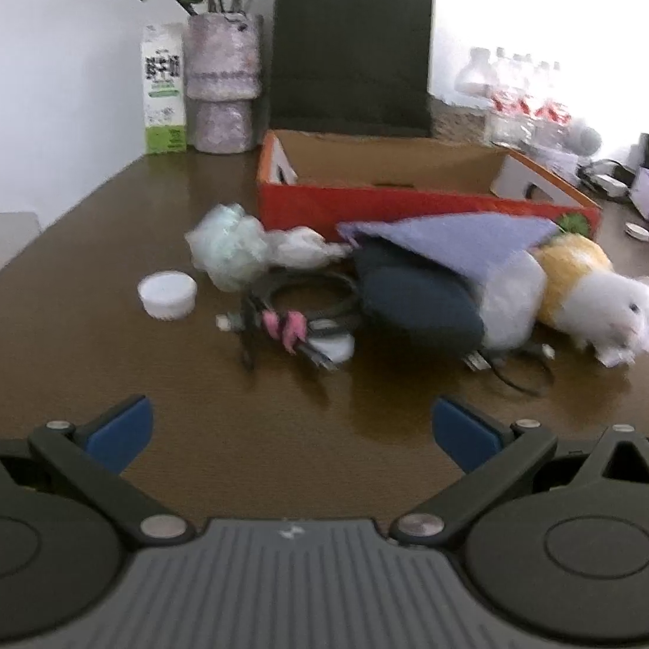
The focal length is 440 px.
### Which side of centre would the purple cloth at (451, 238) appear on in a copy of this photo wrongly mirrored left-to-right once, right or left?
left

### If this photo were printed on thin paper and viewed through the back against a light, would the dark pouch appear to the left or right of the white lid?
left

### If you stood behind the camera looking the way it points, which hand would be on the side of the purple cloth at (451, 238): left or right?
right

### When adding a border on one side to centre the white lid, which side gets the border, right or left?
left

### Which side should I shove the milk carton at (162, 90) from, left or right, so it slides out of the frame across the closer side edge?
right

